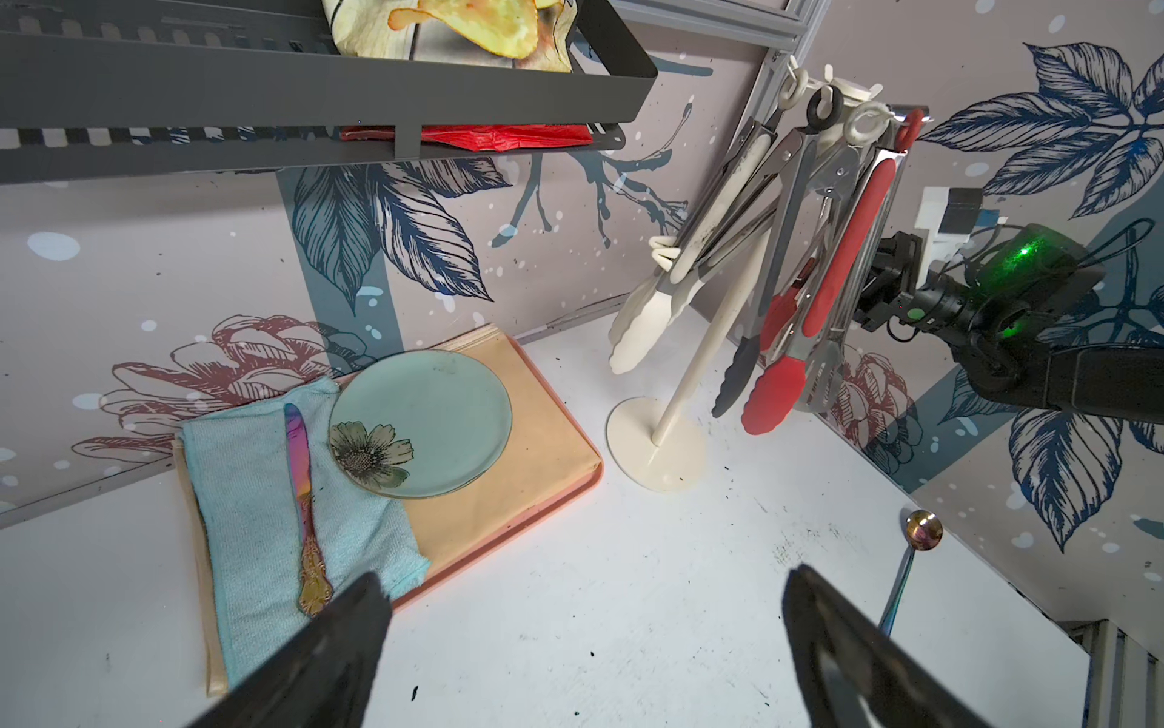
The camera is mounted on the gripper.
How about the green plate, does it exceed 17 inches across? (yes/no) -> no
How far would I have to move to get from the blue cloth near (x=236, y=441) to the iridescent knife near (x=313, y=572) in a straight line? -> Straight-line distance, the blue cloth near (x=236, y=441) to the iridescent knife near (x=313, y=572): 6 inches.
